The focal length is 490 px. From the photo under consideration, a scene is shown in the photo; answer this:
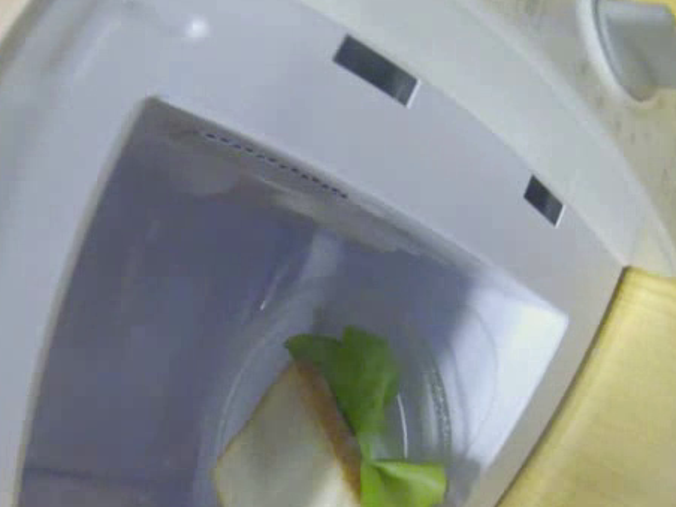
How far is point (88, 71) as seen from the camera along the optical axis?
80mm

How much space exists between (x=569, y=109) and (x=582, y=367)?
162mm

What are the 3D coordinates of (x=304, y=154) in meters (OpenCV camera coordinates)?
(-0.007, -0.026, 0.110)

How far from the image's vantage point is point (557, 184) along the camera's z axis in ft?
0.48

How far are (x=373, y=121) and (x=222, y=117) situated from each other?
3.8 centimetres

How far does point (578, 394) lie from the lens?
21.5cm

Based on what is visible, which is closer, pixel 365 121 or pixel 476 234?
pixel 365 121

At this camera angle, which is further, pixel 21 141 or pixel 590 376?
pixel 590 376

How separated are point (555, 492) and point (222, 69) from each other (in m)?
0.24

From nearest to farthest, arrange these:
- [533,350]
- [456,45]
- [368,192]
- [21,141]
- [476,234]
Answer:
[21,141], [456,45], [368,192], [476,234], [533,350]

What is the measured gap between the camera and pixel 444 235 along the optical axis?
0.14m

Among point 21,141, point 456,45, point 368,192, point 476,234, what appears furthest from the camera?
point 476,234

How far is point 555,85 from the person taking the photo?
0.11m

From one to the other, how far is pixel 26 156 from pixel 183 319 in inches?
10.48

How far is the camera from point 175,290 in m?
0.32

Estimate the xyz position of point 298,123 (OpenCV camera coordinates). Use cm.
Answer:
(-0.8, -3.5, 10.7)

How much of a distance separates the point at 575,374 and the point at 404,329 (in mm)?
95

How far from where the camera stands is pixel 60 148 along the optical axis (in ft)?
0.26

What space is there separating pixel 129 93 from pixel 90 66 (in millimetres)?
11

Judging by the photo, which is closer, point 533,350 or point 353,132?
point 353,132

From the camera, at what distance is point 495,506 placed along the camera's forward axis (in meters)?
0.21

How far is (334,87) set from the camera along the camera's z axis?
0.11 m

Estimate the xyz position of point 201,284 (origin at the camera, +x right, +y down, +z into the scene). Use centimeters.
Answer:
(-9.6, 2.3, 32.8)
